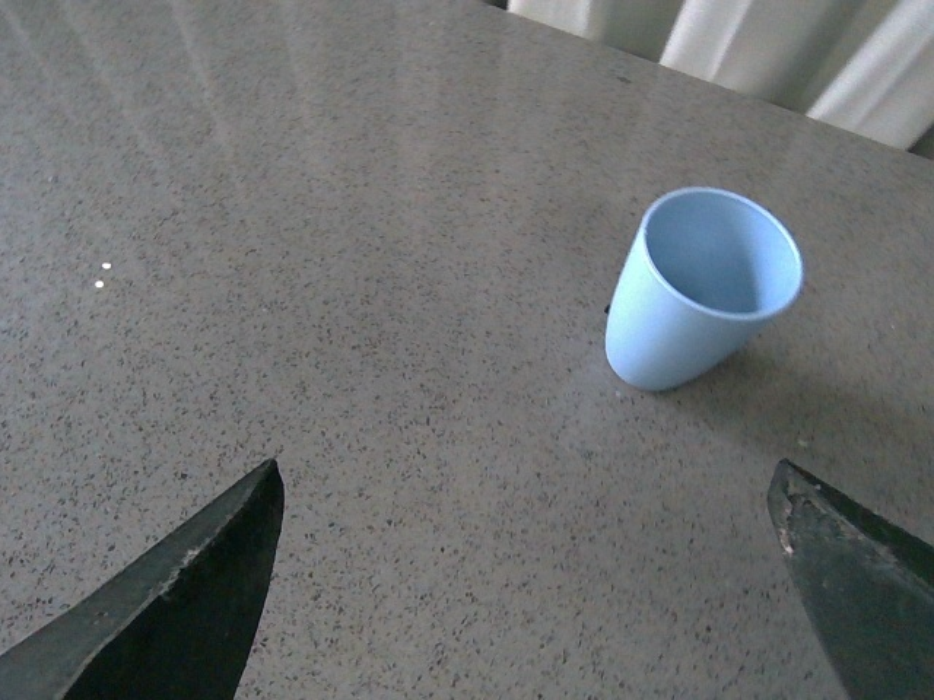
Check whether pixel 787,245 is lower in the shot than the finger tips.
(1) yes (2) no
2
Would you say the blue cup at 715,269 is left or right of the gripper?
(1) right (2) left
1
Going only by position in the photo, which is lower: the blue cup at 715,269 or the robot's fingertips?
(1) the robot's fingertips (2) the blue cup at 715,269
1
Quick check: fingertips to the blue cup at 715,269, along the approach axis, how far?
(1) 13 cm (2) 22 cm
2
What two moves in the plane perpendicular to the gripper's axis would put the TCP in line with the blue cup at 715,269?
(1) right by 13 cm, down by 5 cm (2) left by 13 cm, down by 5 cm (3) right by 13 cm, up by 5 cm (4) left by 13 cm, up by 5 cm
1
